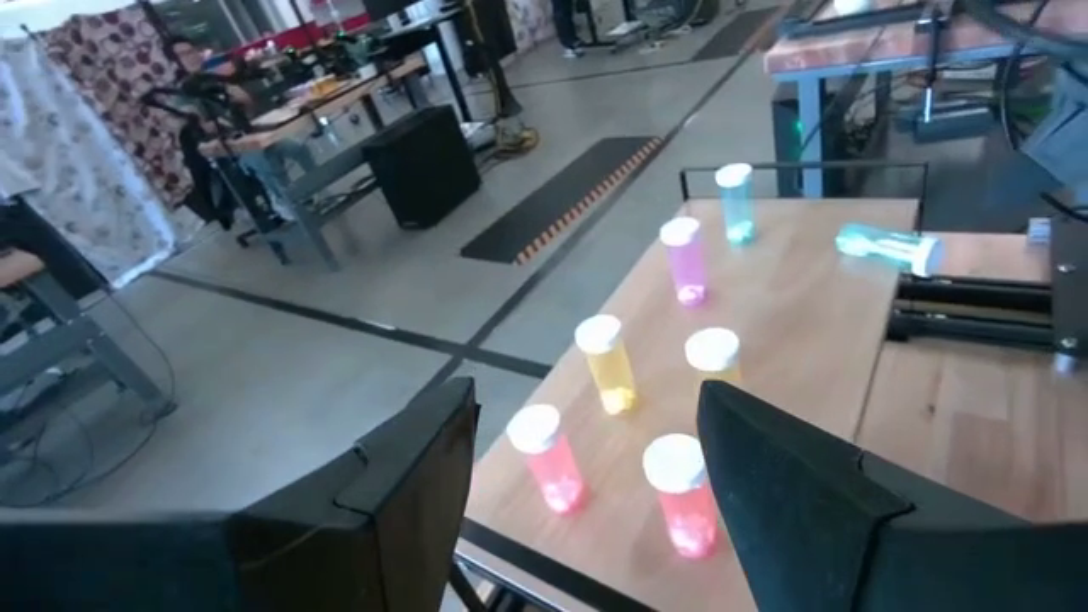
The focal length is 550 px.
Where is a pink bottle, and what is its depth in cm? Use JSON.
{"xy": [534, 434], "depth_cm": 26.9}
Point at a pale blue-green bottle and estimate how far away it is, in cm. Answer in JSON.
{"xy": [912, 252], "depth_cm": 37.4}
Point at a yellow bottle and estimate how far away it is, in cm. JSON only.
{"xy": [599, 339], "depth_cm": 31.6}
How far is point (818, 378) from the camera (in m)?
0.321
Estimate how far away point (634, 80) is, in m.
4.603
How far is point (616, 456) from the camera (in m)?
0.319
